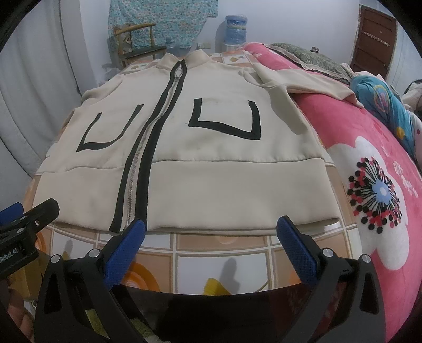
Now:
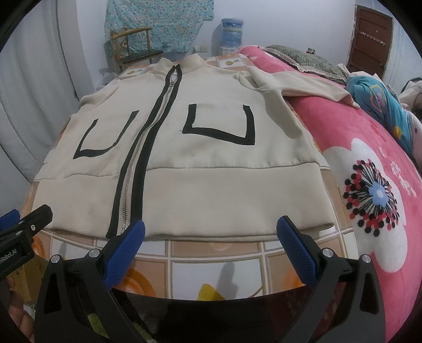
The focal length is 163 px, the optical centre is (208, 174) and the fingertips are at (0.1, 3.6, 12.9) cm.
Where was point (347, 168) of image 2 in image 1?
[351, 165]
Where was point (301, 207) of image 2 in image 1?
[306, 202]
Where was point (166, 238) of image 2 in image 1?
[171, 231]
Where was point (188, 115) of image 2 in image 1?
[193, 109]
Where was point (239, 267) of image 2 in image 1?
[243, 263]
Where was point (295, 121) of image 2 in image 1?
[300, 117]
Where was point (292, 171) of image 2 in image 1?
[298, 166]
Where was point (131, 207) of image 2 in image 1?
[136, 200]
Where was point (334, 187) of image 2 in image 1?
[338, 183]
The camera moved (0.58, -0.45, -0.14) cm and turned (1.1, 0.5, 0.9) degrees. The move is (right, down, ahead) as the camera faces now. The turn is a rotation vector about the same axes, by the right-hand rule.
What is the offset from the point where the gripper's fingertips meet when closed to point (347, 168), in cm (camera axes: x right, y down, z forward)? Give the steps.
In image 1: (351, 165)
Lens distortion: too large to triangulate
Depth ~ 18.7 cm
Right of the camera ~ 21.9 cm
Down from the camera ~ -1.0 cm
Offset = (right, down, depth) - fingertips = (21.9, -1.0, 18.7) - (0.1, 3.6, 12.9) = (21.8, -4.6, 5.8) cm
If I closed now, would that point be between the fingertips? no
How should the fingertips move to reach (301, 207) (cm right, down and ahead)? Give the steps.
In image 1: (306, 202)
Lens distortion: too large to triangulate
Depth ~ 16.0 cm
Right of the camera ~ 10.4 cm
Down from the camera ~ 3.7 cm
Offset = (right, down, depth) - fingertips = (10.4, 3.7, 16.0) - (0.1, 3.6, 12.9) = (10.3, 0.1, 3.1) cm
If I closed now, would that point be between the fingertips? no
